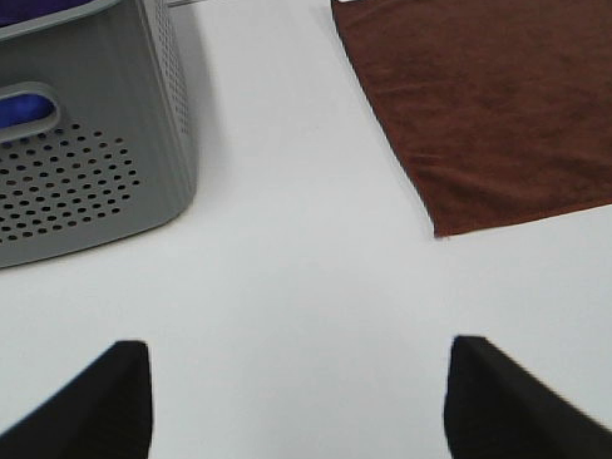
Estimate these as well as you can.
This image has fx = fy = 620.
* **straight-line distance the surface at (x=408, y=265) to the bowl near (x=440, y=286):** not visible
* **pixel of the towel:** (x=524, y=85)
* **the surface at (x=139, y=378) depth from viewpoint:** 11.1 cm
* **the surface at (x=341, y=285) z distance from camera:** 43.2 cm
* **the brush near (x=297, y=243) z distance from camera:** no brush visible
